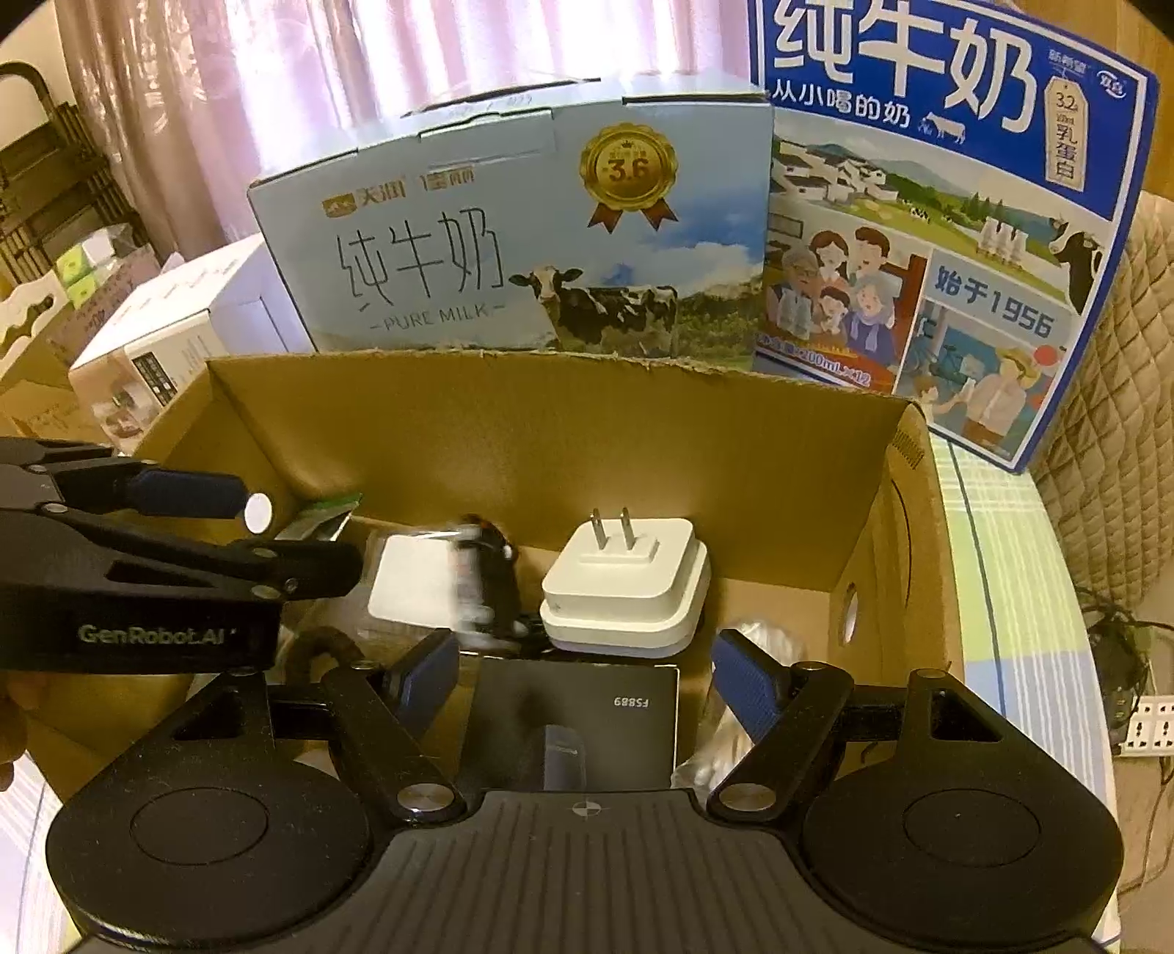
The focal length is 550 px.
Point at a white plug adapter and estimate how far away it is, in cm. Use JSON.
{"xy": [625, 588], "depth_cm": 20.7}
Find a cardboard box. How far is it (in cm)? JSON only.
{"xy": [821, 525], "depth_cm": 21.1}
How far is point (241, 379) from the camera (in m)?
0.237
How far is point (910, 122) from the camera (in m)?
0.188
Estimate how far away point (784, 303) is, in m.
0.326
